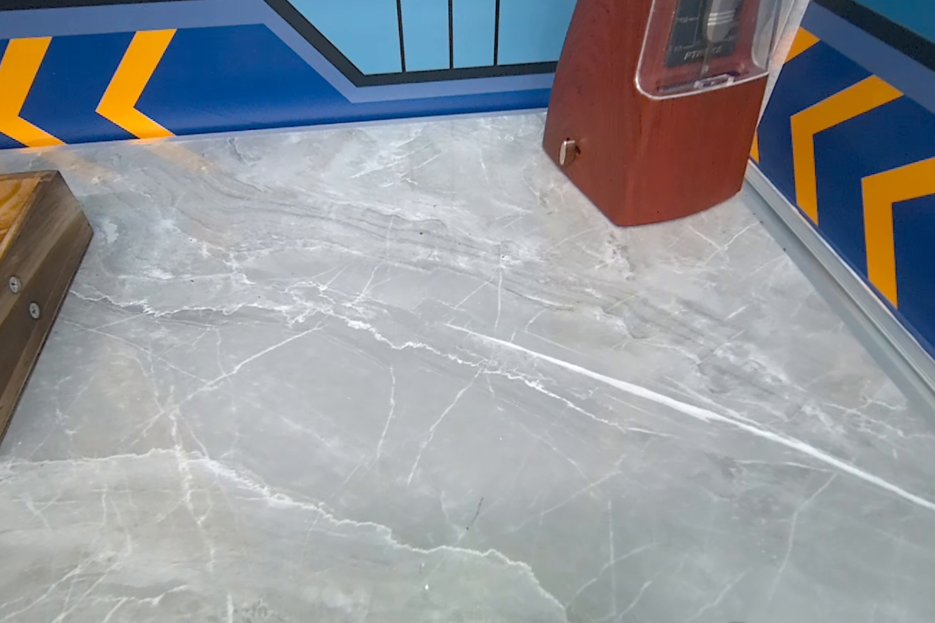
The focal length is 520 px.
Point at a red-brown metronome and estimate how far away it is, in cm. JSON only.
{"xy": [651, 105], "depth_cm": 26.2}
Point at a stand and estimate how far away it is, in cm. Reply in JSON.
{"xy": [0, 337], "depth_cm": 22.3}
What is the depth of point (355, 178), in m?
0.340
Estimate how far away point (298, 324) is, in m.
0.256
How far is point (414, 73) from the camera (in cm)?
40.9
